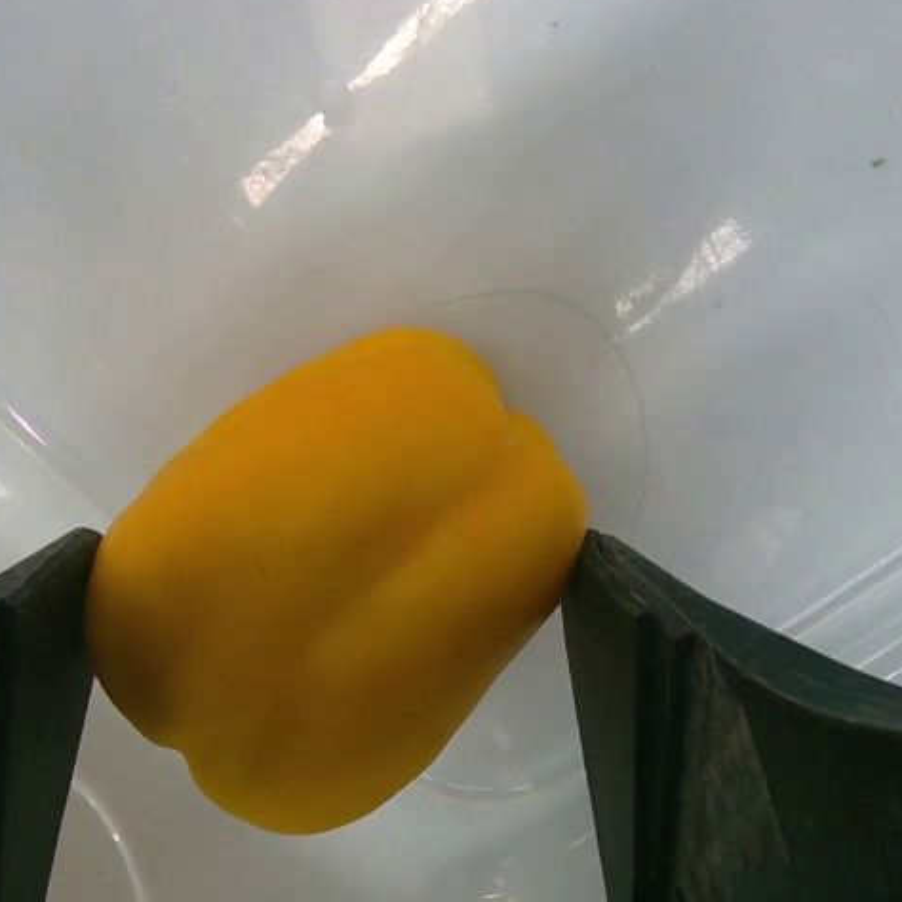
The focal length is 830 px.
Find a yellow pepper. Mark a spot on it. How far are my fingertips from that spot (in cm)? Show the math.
Where the fingertips would meet: pixel (341, 549), depth ~ 14.9 cm
Yellow pepper: pixel (337, 554), depth ~ 12.1 cm
Forward = object depth - fingertip depth = 12.1 - 14.9 = -2.8 cm
Right of the fingertips ~ 0.1 cm
Down from the fingertips ~ -0.2 cm
Distance = sqrt(forward**2 + right**2 + down**2) = sqrt((-2.8)**2 + 0.1**2 + (-0.2)**2) = 2.8 cm
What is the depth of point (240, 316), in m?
0.18
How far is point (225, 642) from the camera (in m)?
0.12
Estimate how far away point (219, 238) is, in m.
0.17
